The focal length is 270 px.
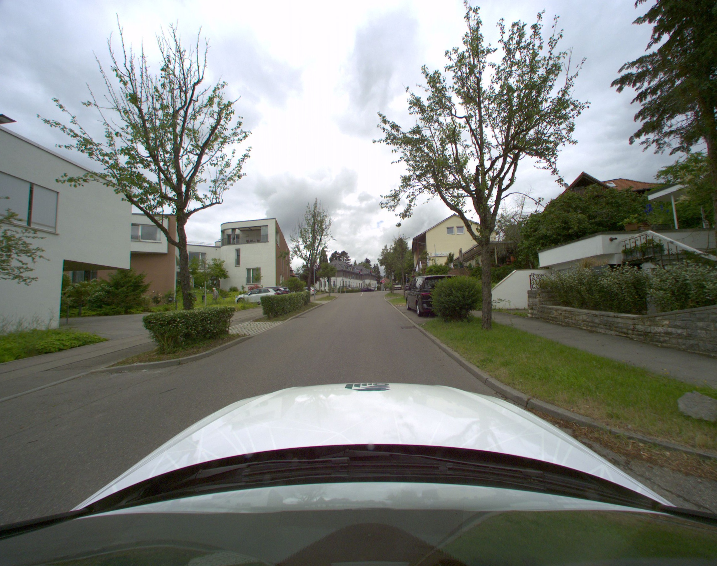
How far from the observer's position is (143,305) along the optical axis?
71.2ft

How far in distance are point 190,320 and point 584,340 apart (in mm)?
9428

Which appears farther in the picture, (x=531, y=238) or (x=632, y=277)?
(x=531, y=238)

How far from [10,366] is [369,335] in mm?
8503

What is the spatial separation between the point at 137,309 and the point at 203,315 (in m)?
19.7

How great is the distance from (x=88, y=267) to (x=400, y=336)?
55.6ft

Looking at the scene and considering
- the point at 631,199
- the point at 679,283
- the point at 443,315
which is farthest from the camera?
the point at 631,199

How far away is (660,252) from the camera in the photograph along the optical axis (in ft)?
34.4

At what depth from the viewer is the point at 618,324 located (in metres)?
6.81

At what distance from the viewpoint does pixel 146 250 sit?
2568cm

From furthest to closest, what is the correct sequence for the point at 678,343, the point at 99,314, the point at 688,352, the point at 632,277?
the point at 99,314
the point at 632,277
the point at 678,343
the point at 688,352

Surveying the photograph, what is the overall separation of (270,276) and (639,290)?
37105mm

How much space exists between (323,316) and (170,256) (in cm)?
2166

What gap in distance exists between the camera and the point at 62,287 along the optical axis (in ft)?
39.4

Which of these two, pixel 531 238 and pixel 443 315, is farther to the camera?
pixel 531 238

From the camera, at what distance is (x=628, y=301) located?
7.01 meters

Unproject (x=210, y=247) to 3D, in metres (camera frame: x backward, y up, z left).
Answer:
(-41.37, 5.23, 23.68)

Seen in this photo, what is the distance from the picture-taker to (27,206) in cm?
1090

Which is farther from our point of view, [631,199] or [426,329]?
[631,199]

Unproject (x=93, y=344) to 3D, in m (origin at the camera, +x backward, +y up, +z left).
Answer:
(-8.46, -1.97, 8.52)

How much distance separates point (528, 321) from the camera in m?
9.55

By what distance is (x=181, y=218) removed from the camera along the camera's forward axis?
6.75 metres

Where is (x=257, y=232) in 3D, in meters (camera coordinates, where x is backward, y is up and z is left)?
(-42.70, 7.76, 16.88)
